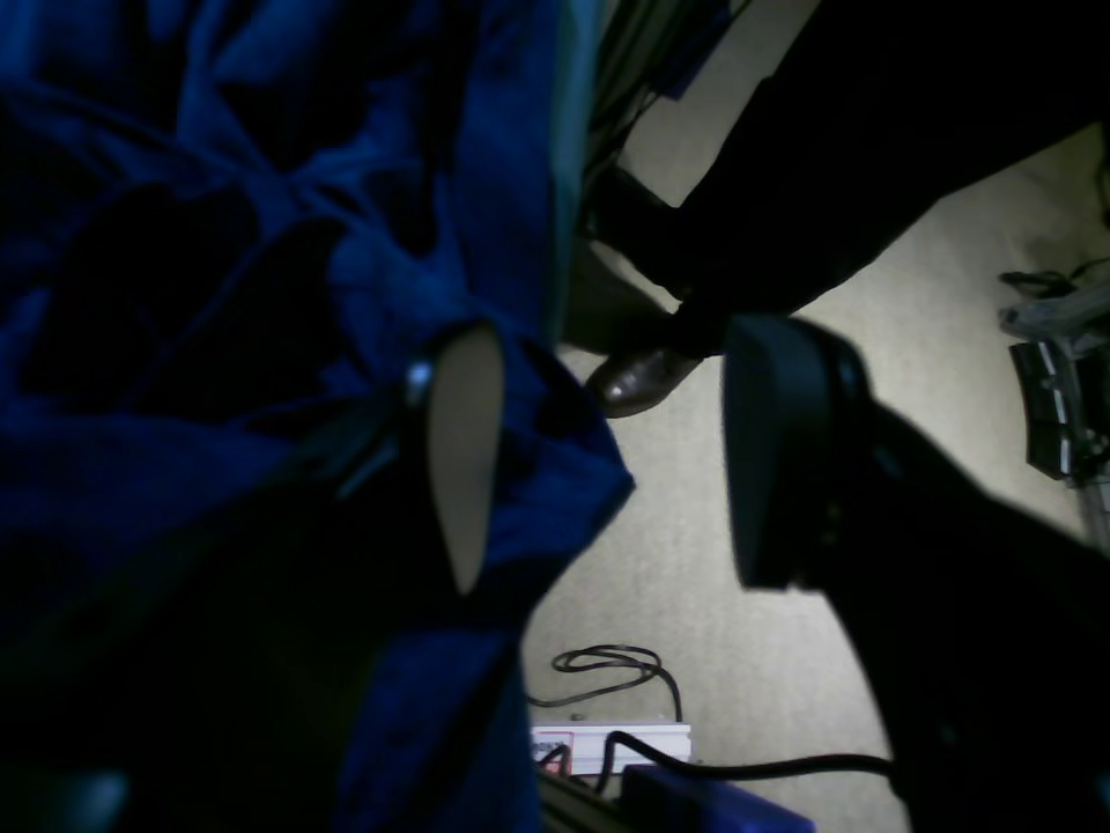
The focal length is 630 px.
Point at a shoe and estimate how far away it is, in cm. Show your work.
Location: (638, 374)
Opposite edges: (628, 353), (661, 401)
Span in the image = √((661 - 628)² + (401 - 353)²) = 58 px
True span ≈ 9.0 cm
Depth = focal length · true span / span in the image = 630 · 9.0 / 58 = 97.8 cm
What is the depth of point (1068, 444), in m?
1.616
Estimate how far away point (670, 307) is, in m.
1.014
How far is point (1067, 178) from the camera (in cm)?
220.3
